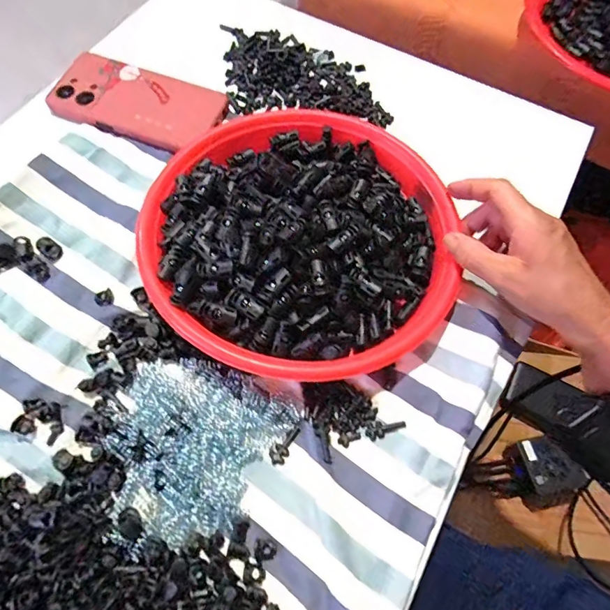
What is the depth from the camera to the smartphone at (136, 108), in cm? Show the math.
Edges: (60, 79), (215, 126)
Physical span across the view ≈ 16.1 cm
Span in the image = √((215 - 60)² + (126 - 79)²) = 162 px
Focal length ≈ 430 px
Depth = focal length · physical span / span in the image = 430 · 16.1 / 162 = 42.7 cm
